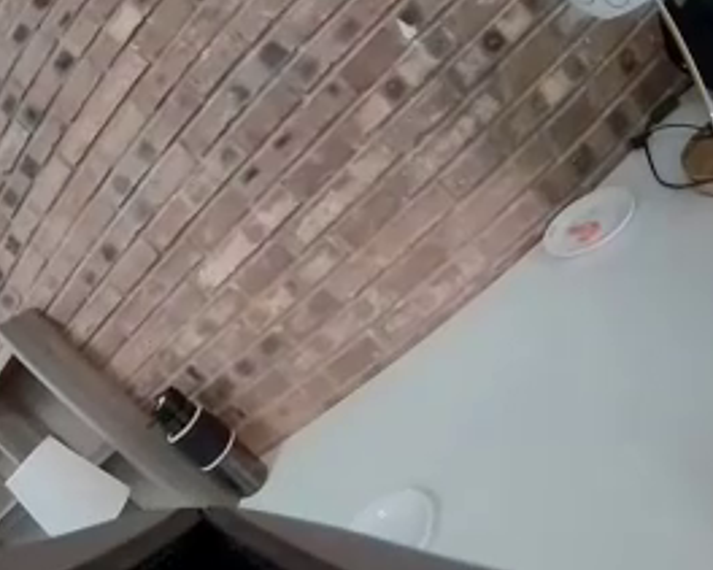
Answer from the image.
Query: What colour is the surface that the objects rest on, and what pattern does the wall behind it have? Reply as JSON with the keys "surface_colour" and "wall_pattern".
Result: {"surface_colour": "pale grey-white", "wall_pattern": "brick"}
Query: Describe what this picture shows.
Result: A tilted view of a pale surface against a brick-patterned wall, with a dark bottle, a white dish holding something pinkish, another white object near the bottom, and a grey shelf-like structure at the left.
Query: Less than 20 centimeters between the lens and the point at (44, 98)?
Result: Nope.
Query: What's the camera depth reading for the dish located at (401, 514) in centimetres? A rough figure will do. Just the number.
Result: 44
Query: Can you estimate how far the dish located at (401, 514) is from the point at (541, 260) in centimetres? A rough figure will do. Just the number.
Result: 43
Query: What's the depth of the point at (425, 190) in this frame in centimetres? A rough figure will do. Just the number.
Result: 67
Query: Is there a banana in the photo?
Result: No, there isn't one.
